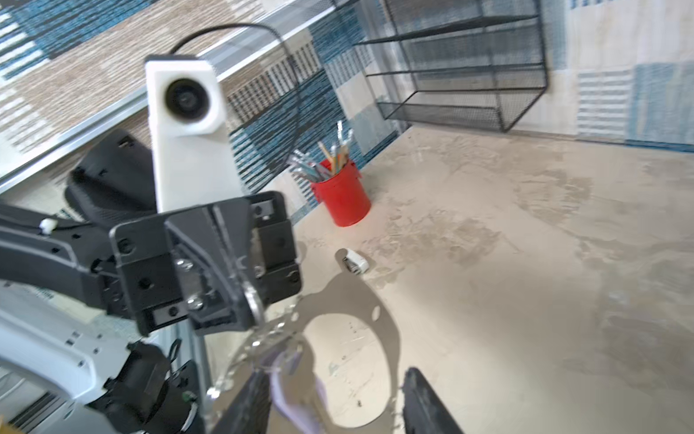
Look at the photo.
Can you tell if the point at column 13, row 180 is more than 48 in away from the camera? Yes or no?
No

Estimate, in the real 3D scene, the distance from the point at column 341, row 189 to the point at column 249, row 148. Give it in inches. Tell me briefly.
Roughly 10.6 in.

I want to know how far the point at column 318, row 51 is from the camera. Give it in inches. Tell me briefly.
Looks like 28.3 in.

If I'm looking through this camera, how far away is the point at column 515, row 190, in inches? Tell me briefly.
About 19.8 in from the camera.

